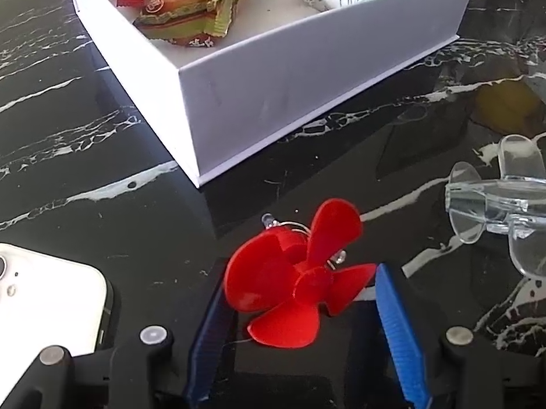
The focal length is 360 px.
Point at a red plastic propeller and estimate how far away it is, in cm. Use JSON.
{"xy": [298, 284], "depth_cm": 10.0}
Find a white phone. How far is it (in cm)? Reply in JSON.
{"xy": [22, 322], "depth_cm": 9.5}
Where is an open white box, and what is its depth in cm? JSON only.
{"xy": [284, 77], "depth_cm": 14.5}
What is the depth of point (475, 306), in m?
0.128
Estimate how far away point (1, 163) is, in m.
0.144
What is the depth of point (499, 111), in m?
0.204
